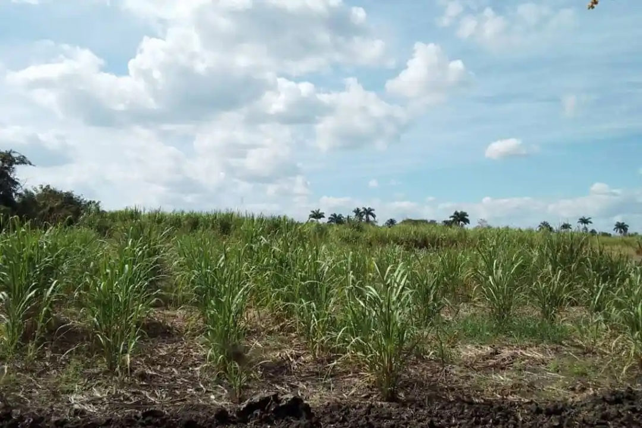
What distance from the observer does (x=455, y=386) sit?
11.9 ft

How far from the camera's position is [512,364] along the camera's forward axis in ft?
13.5

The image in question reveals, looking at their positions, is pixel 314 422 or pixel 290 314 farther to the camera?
pixel 290 314

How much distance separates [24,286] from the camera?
4027 millimetres

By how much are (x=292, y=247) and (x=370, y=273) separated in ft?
3.60

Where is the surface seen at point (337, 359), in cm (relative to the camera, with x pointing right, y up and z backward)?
(11, -98, -387)

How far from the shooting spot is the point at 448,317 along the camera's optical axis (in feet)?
17.8

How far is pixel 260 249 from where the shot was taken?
18.1ft

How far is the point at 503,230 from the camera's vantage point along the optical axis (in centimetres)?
995

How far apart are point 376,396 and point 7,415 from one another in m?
2.00

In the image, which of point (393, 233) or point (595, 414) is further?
point (393, 233)

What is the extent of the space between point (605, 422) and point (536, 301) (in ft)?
8.14

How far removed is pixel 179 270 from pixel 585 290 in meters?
3.82

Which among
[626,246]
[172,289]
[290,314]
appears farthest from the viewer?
[626,246]

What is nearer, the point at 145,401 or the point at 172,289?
the point at 145,401

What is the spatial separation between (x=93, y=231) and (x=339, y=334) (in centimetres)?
430

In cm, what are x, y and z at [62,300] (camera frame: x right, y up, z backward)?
(-216, -72, -483)

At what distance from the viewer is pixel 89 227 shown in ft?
25.3

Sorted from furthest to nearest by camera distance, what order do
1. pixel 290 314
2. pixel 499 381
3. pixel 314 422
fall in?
pixel 290 314 > pixel 499 381 > pixel 314 422

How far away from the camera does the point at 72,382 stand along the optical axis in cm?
361

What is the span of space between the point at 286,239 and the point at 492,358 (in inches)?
87.0

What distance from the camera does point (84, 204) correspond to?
37.3 ft

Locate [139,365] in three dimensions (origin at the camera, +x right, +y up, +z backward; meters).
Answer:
(-1.21, -1.02, -3.88)
